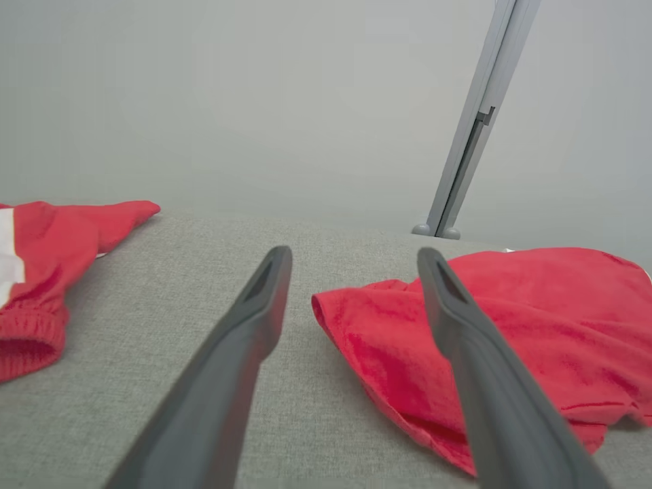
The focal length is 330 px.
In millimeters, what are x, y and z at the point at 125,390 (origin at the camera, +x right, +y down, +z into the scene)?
(-112, 82, 199)

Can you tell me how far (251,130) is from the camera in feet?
2.087

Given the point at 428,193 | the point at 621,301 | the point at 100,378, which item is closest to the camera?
the point at 100,378

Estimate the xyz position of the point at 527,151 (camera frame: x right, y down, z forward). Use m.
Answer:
(0.403, -0.188, 0.622)

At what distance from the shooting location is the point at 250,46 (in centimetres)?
56.2

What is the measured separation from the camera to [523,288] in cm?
26.7

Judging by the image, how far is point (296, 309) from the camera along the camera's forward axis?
0.874 feet

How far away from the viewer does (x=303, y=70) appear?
0.575 meters

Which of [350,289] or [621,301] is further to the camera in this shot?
[621,301]

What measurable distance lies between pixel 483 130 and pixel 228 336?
0.672 m

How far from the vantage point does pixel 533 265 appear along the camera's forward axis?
0.974 ft

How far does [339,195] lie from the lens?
69.6cm

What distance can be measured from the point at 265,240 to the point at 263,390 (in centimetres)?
18.3

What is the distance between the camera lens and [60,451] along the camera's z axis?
17.1 centimetres

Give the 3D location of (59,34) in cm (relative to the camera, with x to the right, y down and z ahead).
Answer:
(-44.6, -35.2, 57.3)

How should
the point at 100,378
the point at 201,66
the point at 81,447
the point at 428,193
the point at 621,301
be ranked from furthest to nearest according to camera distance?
the point at 428,193 > the point at 201,66 > the point at 621,301 > the point at 100,378 > the point at 81,447

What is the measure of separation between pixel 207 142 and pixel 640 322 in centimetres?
68.8

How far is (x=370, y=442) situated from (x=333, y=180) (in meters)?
0.550

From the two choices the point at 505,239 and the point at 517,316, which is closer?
the point at 517,316

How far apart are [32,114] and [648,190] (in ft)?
4.130

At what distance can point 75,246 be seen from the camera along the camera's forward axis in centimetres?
26.5

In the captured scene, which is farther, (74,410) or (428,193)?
(428,193)

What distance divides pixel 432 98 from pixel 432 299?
1.950ft
